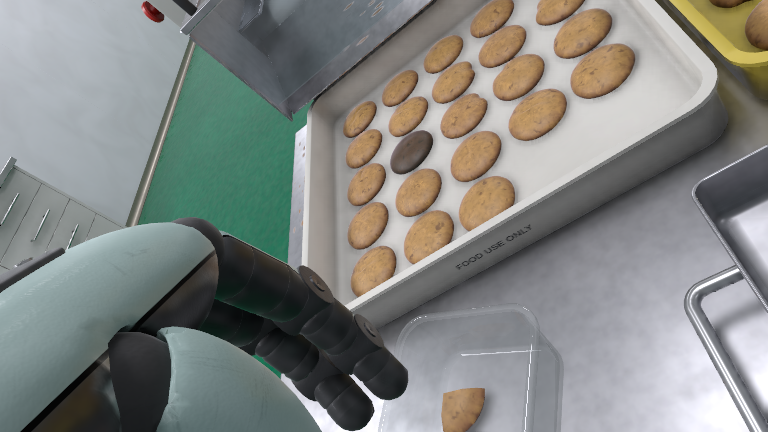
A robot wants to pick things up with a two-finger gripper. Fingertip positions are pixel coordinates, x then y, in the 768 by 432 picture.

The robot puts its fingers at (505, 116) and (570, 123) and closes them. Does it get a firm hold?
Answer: Yes

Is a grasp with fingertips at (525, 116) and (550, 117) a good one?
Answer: No

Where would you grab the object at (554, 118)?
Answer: [[507, 118], [571, 115]]

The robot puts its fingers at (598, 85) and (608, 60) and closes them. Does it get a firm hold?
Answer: No

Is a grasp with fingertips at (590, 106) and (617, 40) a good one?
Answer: Yes

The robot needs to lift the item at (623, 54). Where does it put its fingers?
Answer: [[593, 105], [612, 41]]

